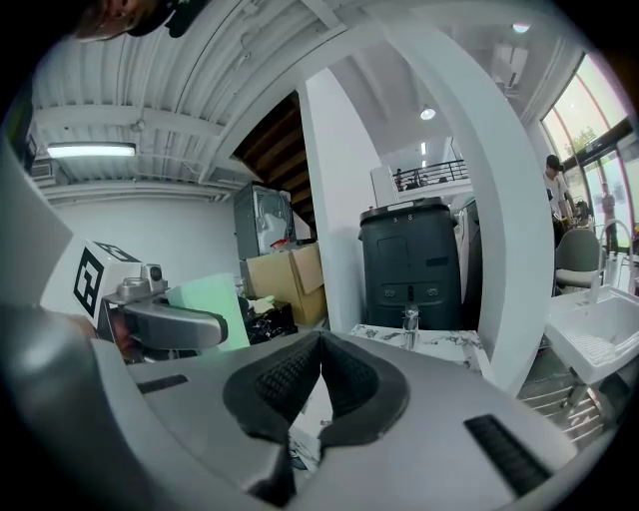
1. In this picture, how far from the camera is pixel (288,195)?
It's about 6.0 feet away.
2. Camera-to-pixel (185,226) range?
Maybe 7.5 feet.
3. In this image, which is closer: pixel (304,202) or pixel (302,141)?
pixel (302,141)
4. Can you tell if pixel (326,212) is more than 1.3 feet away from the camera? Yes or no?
Yes.
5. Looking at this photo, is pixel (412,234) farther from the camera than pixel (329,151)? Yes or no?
No.
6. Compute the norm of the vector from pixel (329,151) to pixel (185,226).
That's roughly 9.8 feet.
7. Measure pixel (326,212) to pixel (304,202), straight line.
Approximately 6.1 feet.
